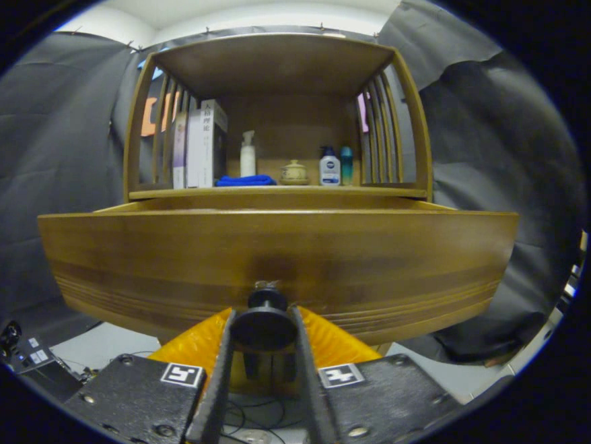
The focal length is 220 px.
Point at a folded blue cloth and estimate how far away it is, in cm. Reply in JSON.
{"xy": [246, 180], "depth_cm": 51.0}
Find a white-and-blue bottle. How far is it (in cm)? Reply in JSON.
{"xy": [330, 167], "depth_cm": 59.6}
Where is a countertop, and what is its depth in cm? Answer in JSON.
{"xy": [277, 193], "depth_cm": 32.0}
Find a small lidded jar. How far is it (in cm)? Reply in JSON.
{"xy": [293, 172], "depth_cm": 56.6}
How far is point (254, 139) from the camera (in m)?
0.626
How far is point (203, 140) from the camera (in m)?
0.475
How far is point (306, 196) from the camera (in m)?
0.333
